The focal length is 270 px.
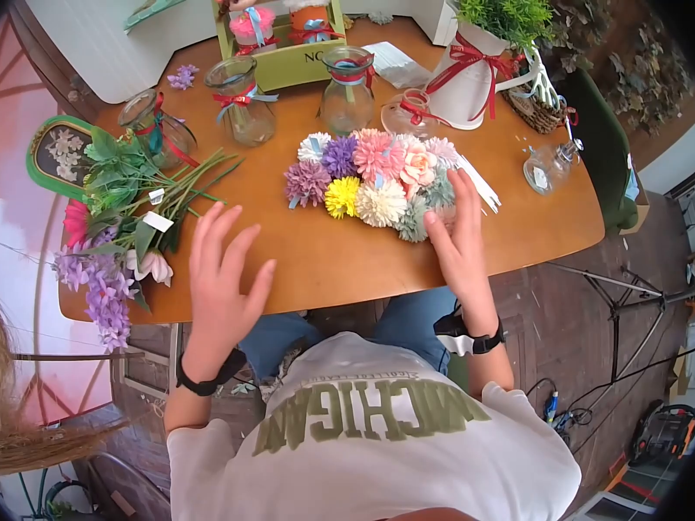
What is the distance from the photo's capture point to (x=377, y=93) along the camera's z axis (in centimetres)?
42.7

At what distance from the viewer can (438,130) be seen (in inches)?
16.63

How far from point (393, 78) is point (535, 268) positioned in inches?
47.33

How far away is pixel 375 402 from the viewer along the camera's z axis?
242mm

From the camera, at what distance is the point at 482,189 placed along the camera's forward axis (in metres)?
0.383

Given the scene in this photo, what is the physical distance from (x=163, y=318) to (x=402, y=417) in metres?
0.351

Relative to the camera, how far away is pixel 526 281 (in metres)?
1.133

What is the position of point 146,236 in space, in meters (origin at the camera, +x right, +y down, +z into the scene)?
(-0.263, -0.032, 0.276)

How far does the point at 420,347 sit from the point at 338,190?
393 mm

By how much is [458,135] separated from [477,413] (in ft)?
1.438

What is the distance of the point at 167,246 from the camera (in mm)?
346

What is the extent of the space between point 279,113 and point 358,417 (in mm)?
459

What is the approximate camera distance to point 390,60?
437 mm

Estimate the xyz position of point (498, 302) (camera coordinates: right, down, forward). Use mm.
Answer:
(732, 199, 1128)

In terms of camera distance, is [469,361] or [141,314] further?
[469,361]

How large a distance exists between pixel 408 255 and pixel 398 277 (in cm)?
3.4

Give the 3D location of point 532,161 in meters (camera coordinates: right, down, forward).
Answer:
(0.354, -0.185, 0.389)

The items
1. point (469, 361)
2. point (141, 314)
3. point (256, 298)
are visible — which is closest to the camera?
point (256, 298)

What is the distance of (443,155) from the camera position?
1.139ft

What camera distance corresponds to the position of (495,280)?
113.7 centimetres

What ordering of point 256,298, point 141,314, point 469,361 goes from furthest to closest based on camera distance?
1. point 469,361
2. point 141,314
3. point 256,298

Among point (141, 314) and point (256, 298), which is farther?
point (141, 314)
